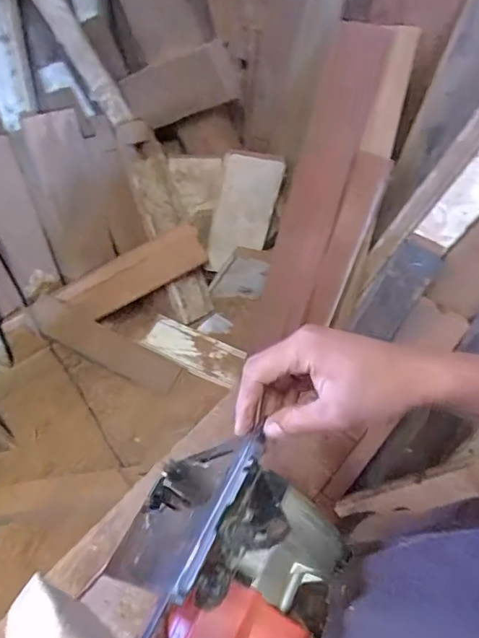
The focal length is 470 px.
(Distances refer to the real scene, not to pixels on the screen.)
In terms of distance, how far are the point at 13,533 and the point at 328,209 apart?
3.836 ft

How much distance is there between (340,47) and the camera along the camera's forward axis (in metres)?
1.013

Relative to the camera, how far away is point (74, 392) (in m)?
1.347

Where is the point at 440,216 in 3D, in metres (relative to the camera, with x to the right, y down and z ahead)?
(0.425, -0.216, 0.999)

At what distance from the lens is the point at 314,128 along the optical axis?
121.3cm

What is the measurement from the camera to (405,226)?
110.7 cm

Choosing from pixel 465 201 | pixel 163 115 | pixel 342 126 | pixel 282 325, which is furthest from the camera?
pixel 282 325

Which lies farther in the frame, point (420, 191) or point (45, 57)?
point (45, 57)

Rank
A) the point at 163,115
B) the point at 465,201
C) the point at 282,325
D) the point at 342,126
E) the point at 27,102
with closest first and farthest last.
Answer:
the point at 465,201 → the point at 342,126 → the point at 27,102 → the point at 163,115 → the point at 282,325

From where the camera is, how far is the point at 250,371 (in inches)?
13.88

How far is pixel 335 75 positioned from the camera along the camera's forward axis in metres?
1.069

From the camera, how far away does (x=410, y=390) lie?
1.089 feet

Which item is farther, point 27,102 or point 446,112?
point 27,102

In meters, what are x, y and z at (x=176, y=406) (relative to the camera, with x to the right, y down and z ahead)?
(-0.190, 0.266, 1.440)

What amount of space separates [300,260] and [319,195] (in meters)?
0.206

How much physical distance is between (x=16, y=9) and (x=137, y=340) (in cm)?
94.0

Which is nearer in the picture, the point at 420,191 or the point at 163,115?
the point at 420,191

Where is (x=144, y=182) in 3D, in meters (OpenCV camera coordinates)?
(-0.278, -0.402, 1.389)

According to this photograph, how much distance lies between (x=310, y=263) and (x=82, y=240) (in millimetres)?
714

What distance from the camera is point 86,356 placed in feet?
4.542

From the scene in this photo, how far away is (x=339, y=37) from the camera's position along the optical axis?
1.004 m

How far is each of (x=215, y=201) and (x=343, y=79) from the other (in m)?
0.542

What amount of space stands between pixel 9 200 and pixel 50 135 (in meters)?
0.238
